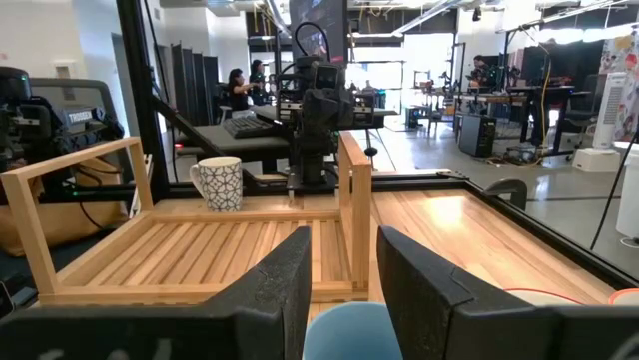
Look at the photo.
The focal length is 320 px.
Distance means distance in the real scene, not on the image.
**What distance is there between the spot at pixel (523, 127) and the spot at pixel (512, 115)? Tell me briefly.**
About 0.27 m apart.

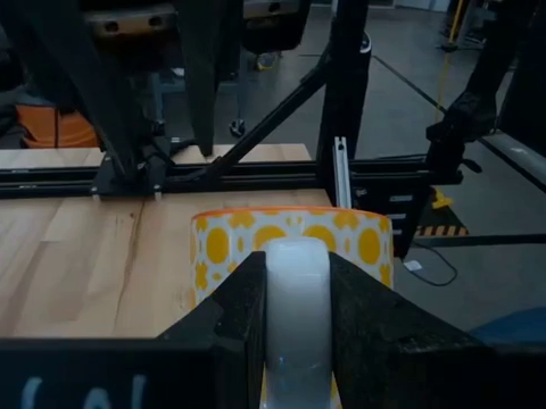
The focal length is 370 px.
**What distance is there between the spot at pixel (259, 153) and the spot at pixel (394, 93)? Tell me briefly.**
About 3.28 m apart.

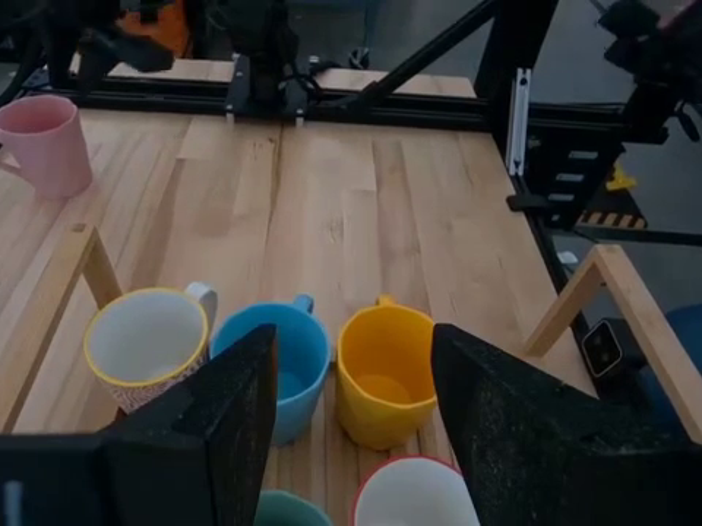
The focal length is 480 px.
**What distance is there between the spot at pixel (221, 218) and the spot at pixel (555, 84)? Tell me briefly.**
About 2.66 m apart.

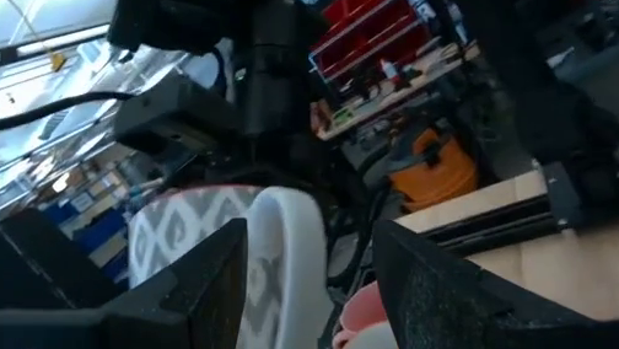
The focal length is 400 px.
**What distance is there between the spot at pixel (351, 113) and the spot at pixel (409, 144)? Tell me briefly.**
About 0.79 m apart.

